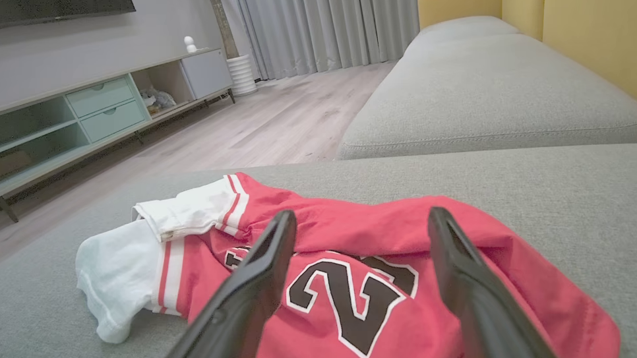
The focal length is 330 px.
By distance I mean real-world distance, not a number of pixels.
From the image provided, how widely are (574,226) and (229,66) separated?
10.630 ft

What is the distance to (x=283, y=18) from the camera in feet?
12.138

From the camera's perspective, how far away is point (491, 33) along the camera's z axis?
1377 mm

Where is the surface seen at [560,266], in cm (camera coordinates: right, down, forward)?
(15.6, 5.6, 18.9)

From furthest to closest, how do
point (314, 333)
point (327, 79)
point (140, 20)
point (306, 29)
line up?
point (306, 29) → point (327, 79) → point (140, 20) → point (314, 333)

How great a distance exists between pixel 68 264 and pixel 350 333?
34.4 cm

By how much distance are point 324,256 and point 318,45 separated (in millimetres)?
3789

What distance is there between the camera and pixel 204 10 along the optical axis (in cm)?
329.0

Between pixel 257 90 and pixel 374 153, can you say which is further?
pixel 257 90

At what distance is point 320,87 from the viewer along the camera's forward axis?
2.953 m

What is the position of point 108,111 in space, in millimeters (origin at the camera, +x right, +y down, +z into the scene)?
(-1248, -399, 2100)

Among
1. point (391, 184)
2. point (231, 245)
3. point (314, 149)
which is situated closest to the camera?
point (231, 245)

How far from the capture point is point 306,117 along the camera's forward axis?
2145 mm

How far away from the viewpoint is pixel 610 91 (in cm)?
52.1

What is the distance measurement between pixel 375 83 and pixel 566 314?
2.630 meters

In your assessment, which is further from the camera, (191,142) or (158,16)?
(158,16)

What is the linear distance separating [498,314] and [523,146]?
1.747 feet

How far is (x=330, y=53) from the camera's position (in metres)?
3.696

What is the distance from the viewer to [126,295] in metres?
0.248

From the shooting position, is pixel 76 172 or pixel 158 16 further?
pixel 158 16

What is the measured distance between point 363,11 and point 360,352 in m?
3.719

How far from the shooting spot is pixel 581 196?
0.244 metres

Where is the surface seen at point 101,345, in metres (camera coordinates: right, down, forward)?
(-0.159, 0.122, 0.248)
